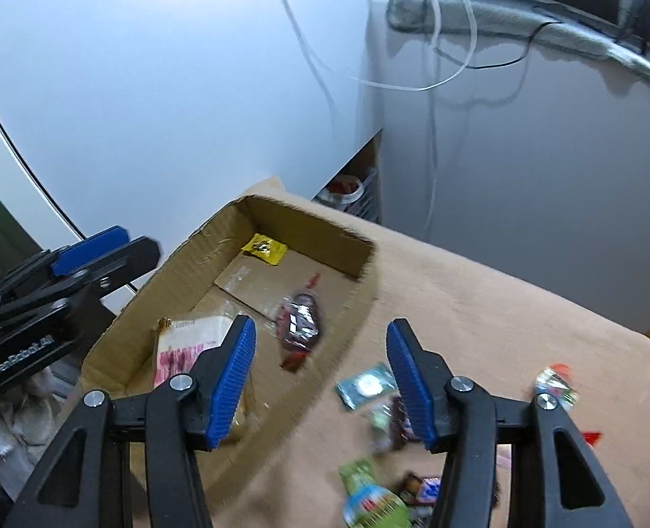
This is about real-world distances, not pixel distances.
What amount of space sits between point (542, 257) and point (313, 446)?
0.726 metres

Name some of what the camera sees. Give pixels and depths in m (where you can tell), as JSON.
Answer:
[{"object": "small round sweet", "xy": [556, 387], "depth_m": 0.177}, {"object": "yellow packet", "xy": [265, 248], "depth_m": 0.321}, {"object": "green packet", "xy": [373, 514]}, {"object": "teal packet", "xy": [365, 386], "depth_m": 0.228}, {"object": "open cardboard box", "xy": [344, 235], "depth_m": 0.253}, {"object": "pink-and-white wrapped cake", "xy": [189, 340], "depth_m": 0.231}]

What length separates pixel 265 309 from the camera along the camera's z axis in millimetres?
286

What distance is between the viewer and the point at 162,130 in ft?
0.920

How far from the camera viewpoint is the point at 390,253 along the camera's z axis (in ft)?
0.999

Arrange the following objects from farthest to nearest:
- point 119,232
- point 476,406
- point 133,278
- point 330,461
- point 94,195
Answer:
point 94,195, point 330,461, point 119,232, point 133,278, point 476,406

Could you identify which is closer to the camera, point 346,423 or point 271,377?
point 346,423

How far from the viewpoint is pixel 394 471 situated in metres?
0.187

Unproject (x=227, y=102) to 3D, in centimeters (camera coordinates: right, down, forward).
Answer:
(-12.3, -20.2, 33.2)

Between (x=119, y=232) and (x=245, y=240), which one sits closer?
(x=119, y=232)

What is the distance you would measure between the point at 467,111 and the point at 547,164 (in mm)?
200

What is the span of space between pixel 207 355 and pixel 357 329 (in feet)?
0.603

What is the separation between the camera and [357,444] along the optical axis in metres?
0.204

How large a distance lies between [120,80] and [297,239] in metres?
0.253

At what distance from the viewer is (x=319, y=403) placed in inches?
9.07

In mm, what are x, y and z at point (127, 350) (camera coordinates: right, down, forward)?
(-193, 88, 247)

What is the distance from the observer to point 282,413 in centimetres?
18.8

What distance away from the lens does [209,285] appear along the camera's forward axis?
0.311 m
